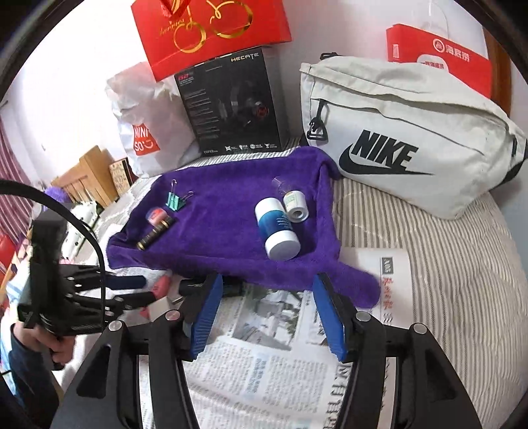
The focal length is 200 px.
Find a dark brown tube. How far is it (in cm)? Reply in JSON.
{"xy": [154, 235], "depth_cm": 29.2}
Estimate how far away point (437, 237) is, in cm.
20.0
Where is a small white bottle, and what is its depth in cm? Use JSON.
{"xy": [296, 205], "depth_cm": 24.6}
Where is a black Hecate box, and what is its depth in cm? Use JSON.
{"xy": [230, 102], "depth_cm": 36.1}
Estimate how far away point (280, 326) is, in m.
0.18
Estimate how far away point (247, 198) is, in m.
0.32
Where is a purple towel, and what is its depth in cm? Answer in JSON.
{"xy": [230, 224], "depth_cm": 28.4}
